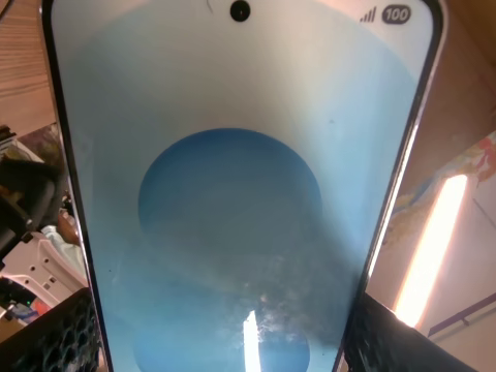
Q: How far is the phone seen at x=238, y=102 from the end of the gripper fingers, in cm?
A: 5.9
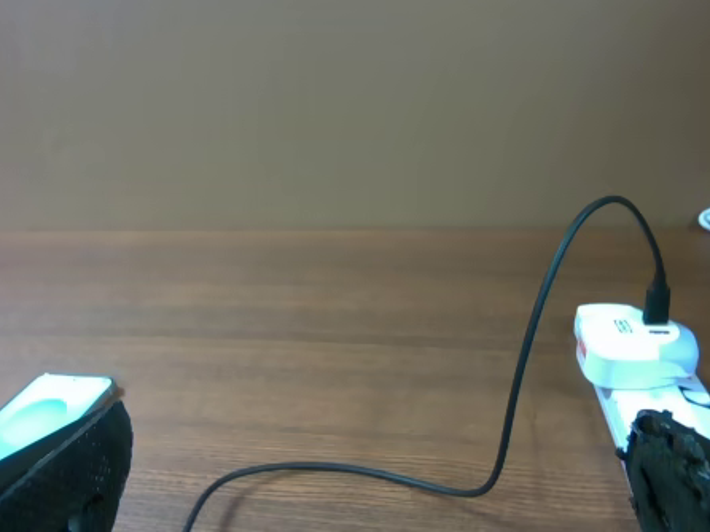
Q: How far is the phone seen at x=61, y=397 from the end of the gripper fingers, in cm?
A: 37.2
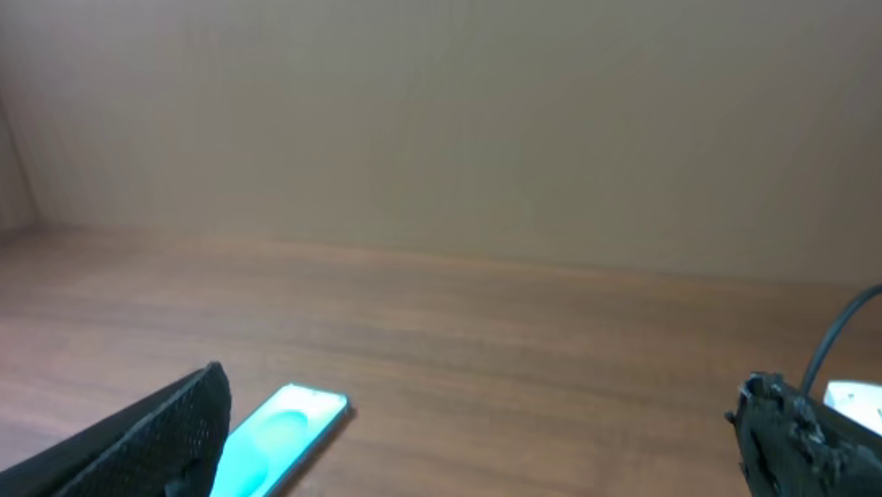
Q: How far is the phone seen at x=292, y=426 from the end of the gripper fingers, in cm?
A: 36.3
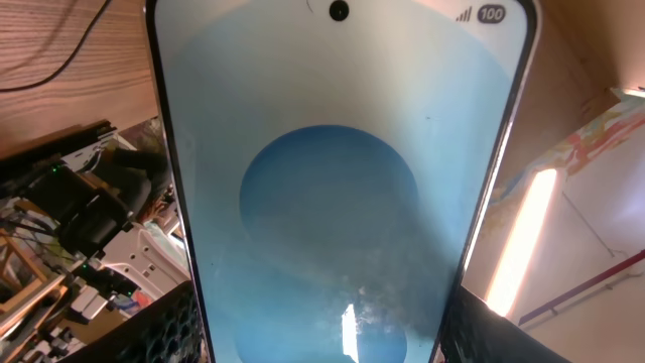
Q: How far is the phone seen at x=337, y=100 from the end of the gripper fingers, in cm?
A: 5.8
